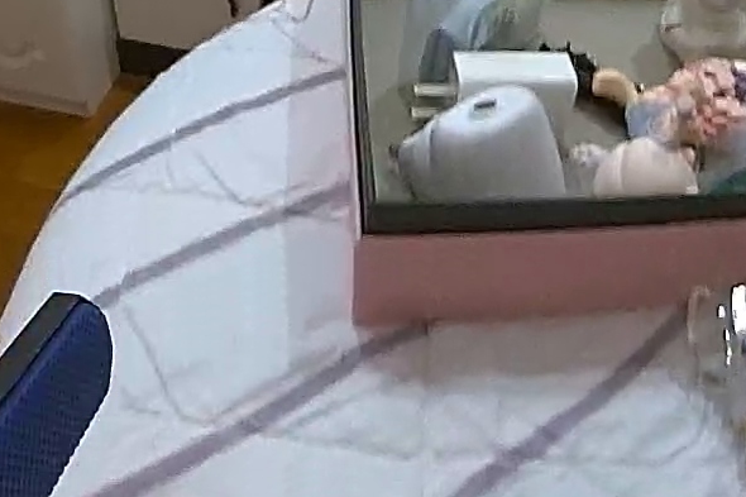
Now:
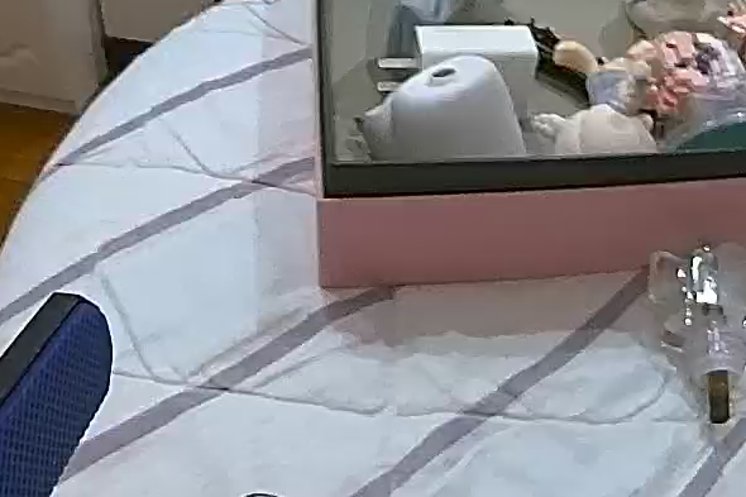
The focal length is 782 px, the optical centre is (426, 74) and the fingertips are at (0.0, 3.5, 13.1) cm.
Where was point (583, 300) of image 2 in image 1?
[621, 339]
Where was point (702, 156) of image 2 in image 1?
[745, 195]
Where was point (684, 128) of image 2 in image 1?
[724, 161]
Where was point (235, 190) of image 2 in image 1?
[265, 219]
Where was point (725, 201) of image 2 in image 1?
out of view
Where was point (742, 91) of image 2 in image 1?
out of view
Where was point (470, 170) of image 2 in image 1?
[512, 208]
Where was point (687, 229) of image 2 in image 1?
[726, 266]
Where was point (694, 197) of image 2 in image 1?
[735, 235]
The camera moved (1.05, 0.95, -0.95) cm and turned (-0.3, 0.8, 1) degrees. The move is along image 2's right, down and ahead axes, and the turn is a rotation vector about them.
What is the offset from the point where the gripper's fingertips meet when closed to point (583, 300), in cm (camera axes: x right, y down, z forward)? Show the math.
Match in image 1: (621, 339)
Lens distortion: too large to triangulate
Depth by eye ≈ 27.0 cm
Right of the camera ≈ 5.7 cm
Down from the camera ≈ 8.2 cm
Offset = (right, down, depth) - fingertips = (5.7, 8.2, 27.0) - (0.0, 3.5, 13.1) = (5.7, 4.7, 13.9) cm
If I closed now, would that point be between the fingertips? no
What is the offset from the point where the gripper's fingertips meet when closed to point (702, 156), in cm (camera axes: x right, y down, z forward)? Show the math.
Match in image 1: (745, 195)
Lens distortion: too large to triangulate
Depth by eye ≈ 25.4 cm
Right of the camera ≈ 9.4 cm
Down from the camera ≈ 2.8 cm
Offset = (right, down, depth) - fingertips = (9.4, 2.8, 25.4) - (0.0, 3.5, 13.1) = (9.4, -0.7, 12.3) cm
If I closed now, would that point be between the fingertips? no
